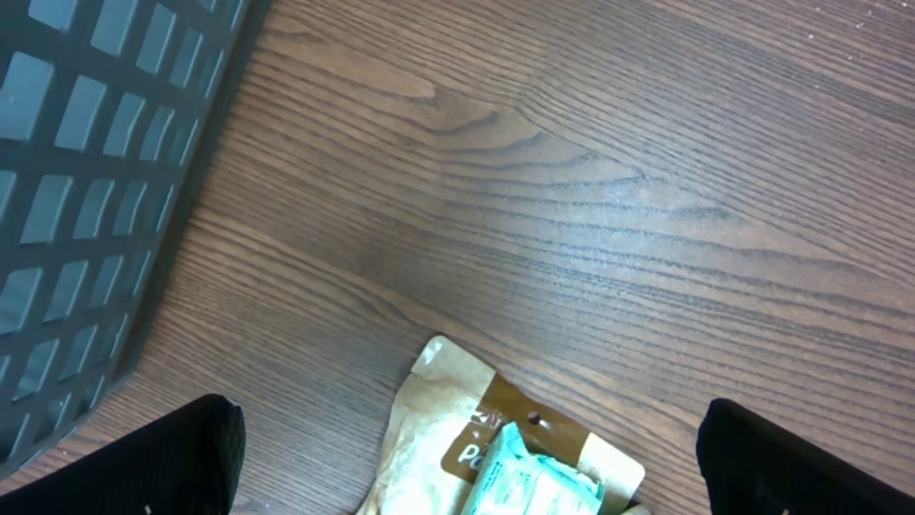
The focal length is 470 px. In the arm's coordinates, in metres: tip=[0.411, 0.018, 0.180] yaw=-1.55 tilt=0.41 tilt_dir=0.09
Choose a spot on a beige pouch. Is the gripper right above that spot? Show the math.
Beige pouch: at (459, 401)
Spot straight below the gripper: (466, 300)
Error right in the picture: about -0.003 m
Error up in the picture: about -0.056 m
Picture right, in the arm's axes = (cos(yaw), sin(yaw)) = (cos(-1.55), sin(-1.55)) = (0.021, -1.000)
Picture up, in the arm's axes = (-sin(yaw), cos(yaw)) = (1.000, 0.021)
Move = error right * picture right + error up * picture up = -0.003 * (0.021, -1.000) + (-0.056) * (1.000, 0.021) = (-0.056, 0.002) m
Goal = tip + move = (0.411, 0.018) + (-0.056, 0.002) = (0.355, 0.020) m
Distance to move = sqrt((-0.056)^2 + 0.002^2) = 0.056 m
Lined up (within 0.02 m)? 0.056 >= 0.02, so no
